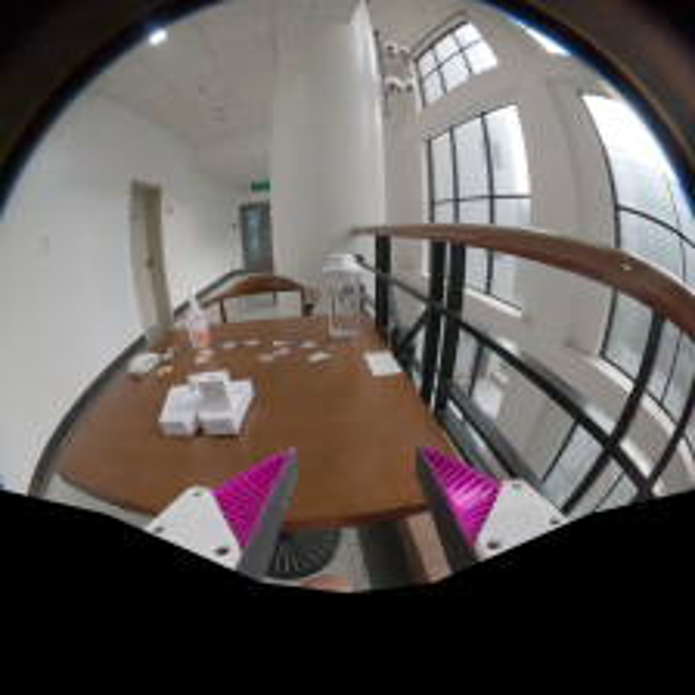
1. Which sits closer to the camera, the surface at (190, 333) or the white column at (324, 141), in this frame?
The surface at (190, 333)
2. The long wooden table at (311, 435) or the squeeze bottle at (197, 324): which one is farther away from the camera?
The squeeze bottle
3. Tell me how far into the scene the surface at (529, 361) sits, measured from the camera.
0.37 metres
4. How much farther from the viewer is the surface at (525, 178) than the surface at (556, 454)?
0.62 metres
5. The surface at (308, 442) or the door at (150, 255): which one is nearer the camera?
The surface at (308, 442)
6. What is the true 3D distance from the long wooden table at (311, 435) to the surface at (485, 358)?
4.47 metres
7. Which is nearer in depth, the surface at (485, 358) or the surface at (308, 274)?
The surface at (308, 274)
